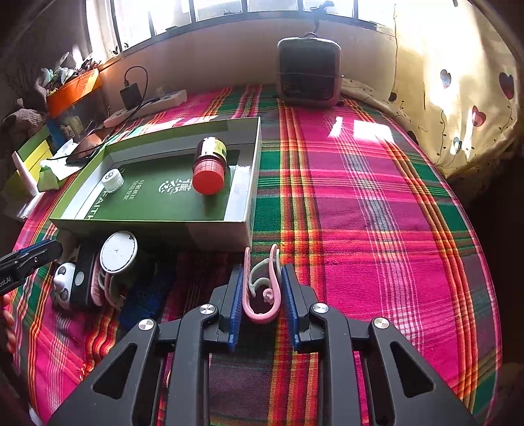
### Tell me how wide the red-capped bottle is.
1.2 inches

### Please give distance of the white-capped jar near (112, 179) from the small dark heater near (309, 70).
13.4 inches

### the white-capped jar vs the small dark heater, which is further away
the small dark heater

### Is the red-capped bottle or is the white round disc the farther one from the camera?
the red-capped bottle

